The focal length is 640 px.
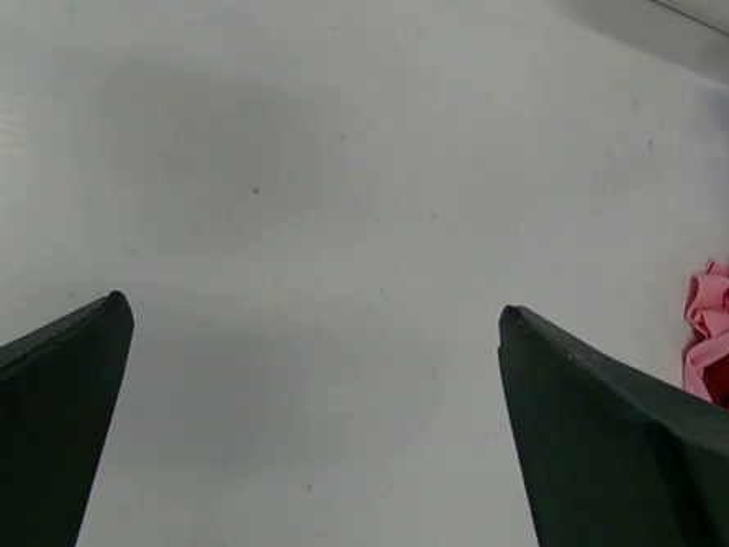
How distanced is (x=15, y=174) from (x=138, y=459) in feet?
0.519

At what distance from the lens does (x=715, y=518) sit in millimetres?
67

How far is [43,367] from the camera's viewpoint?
0.105 metres

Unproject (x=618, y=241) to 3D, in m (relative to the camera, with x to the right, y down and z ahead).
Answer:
(0.201, -0.026, 0.514)

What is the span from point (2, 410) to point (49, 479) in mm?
23

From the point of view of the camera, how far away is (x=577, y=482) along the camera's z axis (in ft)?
0.342

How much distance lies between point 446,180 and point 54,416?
0.343 meters

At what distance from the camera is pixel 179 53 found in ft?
1.084

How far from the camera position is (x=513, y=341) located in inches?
5.55

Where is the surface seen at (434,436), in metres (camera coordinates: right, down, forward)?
(0.047, 0.108, 0.435)

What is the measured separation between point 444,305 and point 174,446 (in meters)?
0.191

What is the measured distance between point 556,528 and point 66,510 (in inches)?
3.46

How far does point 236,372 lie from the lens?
36.1 centimetres

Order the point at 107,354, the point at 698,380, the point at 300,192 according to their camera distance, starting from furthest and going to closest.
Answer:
the point at 698,380 → the point at 300,192 → the point at 107,354

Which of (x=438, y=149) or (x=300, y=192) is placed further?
(x=438, y=149)

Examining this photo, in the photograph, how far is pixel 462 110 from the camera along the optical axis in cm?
42.7

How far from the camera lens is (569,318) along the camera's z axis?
492mm

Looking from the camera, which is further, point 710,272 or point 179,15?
point 710,272

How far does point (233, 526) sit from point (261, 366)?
92 millimetres

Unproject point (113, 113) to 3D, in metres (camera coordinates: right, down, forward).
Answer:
(-0.127, -0.081, 0.316)

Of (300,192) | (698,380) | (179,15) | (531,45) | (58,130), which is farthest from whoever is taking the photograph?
(698,380)

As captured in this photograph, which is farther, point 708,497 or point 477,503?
point 477,503

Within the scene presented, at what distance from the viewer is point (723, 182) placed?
58.1cm
